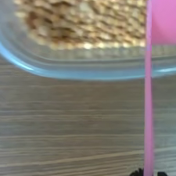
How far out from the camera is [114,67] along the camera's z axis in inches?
6.35

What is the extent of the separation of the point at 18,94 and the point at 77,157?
0.274 ft

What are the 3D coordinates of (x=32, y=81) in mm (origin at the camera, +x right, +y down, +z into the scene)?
(-46, -5, 238)

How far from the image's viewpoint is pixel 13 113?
0.247 meters

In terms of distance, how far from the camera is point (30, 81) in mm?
238

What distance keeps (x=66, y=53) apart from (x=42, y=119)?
9.1 centimetres

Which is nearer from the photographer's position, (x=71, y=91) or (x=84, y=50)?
(x=84, y=50)

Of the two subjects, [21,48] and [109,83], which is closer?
[21,48]

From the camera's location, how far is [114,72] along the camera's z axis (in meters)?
0.163

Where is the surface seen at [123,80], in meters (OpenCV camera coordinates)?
(0.033, -0.007, 0.237)

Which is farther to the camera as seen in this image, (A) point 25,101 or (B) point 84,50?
(A) point 25,101

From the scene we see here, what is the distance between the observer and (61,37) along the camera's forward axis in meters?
0.192

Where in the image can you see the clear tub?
[97, 68]

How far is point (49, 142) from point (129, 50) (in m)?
0.125

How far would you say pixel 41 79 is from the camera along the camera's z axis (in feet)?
0.778

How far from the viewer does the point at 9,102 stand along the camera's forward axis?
0.243 meters

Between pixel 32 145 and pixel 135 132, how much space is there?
98 mm

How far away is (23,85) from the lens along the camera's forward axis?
23.9cm
